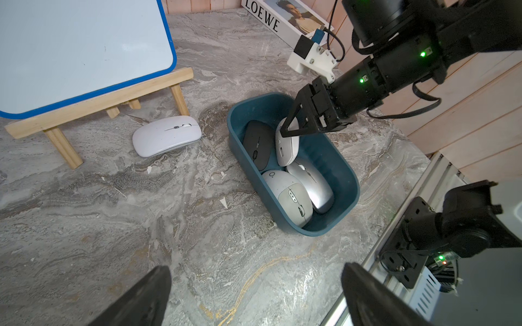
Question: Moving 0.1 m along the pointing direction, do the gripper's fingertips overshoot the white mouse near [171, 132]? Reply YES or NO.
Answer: NO

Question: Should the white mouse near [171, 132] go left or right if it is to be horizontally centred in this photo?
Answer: right

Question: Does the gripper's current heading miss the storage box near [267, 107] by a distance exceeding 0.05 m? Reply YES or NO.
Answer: NO

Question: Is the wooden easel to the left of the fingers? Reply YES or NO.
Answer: YES

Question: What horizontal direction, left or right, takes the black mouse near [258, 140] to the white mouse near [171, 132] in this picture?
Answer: left

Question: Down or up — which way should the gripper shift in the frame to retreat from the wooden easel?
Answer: down

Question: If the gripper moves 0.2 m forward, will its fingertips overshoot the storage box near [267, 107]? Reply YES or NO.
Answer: NO

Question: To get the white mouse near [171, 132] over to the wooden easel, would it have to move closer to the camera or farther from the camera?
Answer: closer

